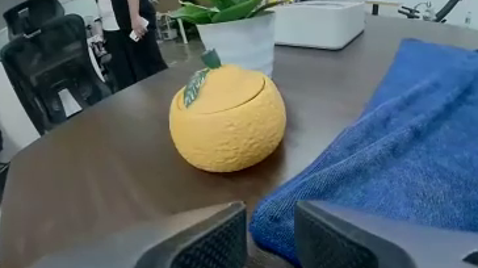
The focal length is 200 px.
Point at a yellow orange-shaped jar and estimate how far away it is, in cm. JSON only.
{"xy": [227, 118], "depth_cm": 12.5}
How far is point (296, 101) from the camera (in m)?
0.237
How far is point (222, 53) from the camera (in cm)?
23.1
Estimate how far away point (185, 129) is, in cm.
12.9
